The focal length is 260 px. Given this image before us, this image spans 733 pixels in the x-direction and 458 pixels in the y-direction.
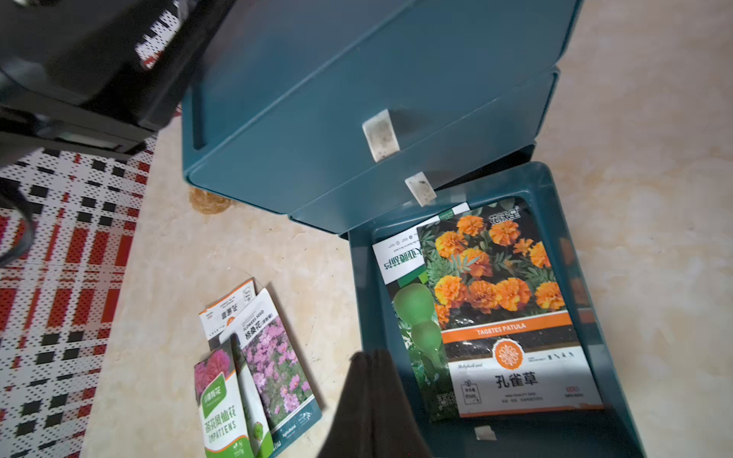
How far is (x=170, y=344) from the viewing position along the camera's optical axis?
0.46 m

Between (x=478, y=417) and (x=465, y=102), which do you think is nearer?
(x=465, y=102)

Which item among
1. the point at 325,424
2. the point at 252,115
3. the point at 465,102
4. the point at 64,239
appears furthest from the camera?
the point at 64,239

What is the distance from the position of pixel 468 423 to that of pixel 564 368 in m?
0.10

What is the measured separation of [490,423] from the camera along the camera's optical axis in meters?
0.24

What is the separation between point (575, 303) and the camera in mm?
229

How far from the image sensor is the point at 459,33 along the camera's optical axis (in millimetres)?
104

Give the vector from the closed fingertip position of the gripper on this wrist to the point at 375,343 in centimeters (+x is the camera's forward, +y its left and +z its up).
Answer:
(17.3, -0.8, -6.4)

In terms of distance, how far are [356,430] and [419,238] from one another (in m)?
0.25

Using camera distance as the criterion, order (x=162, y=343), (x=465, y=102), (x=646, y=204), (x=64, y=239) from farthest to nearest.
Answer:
(x=64, y=239) > (x=162, y=343) > (x=646, y=204) > (x=465, y=102)

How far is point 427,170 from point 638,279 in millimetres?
203

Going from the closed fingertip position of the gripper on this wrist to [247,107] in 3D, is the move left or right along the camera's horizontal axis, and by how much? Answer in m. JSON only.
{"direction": "left", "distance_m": 0.055}

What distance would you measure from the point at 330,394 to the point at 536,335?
234 mm

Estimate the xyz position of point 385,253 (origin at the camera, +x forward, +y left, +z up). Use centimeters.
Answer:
(31.3, -2.2, -3.1)

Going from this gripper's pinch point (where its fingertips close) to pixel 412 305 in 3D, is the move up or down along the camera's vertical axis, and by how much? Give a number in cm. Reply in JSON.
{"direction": "down", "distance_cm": 3.2}

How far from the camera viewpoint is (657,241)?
0.712 feet

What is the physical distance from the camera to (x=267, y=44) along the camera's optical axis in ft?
0.40

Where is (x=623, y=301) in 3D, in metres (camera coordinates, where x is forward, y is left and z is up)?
(0.218, -0.218, -0.060)

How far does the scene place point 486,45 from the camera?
0.11 metres

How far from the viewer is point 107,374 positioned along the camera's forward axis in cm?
52.1

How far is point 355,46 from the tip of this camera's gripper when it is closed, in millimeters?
115

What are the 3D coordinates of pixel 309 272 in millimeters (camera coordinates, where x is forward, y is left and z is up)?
(359, 81, -60)

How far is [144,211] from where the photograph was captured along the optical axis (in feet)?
1.90

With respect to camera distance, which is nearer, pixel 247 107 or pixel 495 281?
pixel 247 107

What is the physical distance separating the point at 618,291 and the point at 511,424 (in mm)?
143

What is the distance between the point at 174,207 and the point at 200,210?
0.20m

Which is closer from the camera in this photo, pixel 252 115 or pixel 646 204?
pixel 252 115
